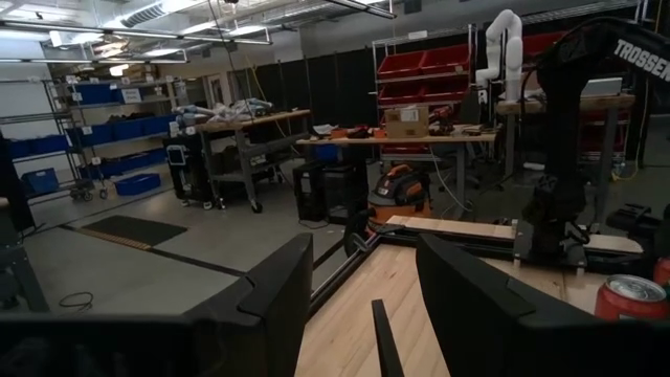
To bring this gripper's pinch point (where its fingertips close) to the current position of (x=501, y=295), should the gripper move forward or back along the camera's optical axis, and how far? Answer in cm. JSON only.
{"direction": "back", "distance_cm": 4.3}

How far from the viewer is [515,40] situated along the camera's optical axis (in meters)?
2.097

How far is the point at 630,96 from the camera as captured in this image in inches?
79.13

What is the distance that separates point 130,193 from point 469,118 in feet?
14.319

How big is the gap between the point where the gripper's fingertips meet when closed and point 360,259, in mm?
670

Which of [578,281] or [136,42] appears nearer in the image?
[578,281]

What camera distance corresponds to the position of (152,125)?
4.952 m

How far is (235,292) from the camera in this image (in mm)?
66

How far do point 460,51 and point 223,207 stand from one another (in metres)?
3.021

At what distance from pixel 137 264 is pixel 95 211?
6.924 ft

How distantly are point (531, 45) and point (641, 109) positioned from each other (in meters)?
1.142

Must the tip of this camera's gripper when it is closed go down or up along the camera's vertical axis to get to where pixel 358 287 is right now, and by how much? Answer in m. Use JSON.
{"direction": "down", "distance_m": 0.172}

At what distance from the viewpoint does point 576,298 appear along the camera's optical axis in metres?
0.572

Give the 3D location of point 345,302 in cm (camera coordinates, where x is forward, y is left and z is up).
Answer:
(63.1, -1.6, -20.6)

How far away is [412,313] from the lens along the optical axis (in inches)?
22.90

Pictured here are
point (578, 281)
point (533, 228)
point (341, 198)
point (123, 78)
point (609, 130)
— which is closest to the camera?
point (578, 281)

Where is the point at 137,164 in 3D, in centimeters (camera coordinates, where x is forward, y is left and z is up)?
(494.0, 293.0, 39.1)

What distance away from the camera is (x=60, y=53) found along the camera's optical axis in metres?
4.932

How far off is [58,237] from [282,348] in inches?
175.08

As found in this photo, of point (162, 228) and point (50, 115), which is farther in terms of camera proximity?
point (50, 115)

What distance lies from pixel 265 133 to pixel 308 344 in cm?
336.3

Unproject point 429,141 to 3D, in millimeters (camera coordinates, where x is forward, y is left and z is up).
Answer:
(2543, -695, 373)

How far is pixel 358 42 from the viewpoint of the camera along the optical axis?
5250 mm

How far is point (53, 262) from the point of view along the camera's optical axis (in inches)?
113.59

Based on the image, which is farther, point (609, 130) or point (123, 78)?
point (123, 78)

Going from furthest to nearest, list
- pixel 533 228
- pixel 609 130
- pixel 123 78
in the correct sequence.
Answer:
1. pixel 123 78
2. pixel 609 130
3. pixel 533 228

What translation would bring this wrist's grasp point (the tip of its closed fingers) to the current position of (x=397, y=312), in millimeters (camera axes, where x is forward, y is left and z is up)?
(480, -95, -192)
